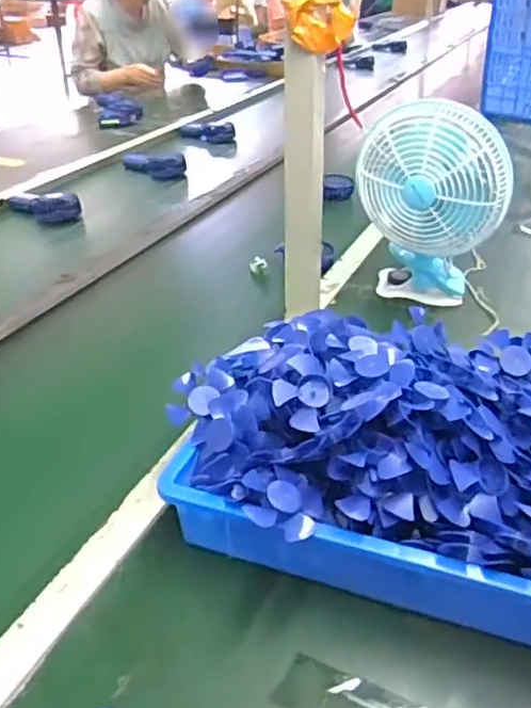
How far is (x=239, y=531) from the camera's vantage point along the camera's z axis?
591mm

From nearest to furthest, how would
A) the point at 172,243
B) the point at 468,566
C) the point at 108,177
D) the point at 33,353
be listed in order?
the point at 468,566
the point at 33,353
the point at 172,243
the point at 108,177

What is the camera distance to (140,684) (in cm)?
53.6

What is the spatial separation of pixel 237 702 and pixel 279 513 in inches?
5.65

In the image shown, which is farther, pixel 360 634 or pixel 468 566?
pixel 360 634

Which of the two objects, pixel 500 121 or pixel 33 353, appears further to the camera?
pixel 500 121

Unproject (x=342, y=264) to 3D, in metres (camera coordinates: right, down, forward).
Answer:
(0.127, -0.148, 1.060)

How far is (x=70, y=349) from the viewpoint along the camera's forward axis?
0.968 metres

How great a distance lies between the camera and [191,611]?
22.74 inches

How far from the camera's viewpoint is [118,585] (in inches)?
23.24

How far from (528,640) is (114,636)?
32.8cm

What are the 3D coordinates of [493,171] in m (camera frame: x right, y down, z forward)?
(0.284, -0.228, 0.782)

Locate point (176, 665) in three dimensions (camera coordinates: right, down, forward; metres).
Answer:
(-0.069, 0.245, 0.552)

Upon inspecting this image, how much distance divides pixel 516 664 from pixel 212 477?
290 mm

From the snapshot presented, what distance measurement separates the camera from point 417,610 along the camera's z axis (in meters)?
0.552

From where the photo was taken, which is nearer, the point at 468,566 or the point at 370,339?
the point at 468,566

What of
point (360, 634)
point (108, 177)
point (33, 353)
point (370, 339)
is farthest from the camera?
point (108, 177)

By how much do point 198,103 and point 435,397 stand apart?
188.1 centimetres

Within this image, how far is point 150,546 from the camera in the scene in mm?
620

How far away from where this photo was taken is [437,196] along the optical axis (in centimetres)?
80.4

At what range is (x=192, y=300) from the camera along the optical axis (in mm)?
1067

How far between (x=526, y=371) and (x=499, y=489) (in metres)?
0.139

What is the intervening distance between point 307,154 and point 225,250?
41.0cm
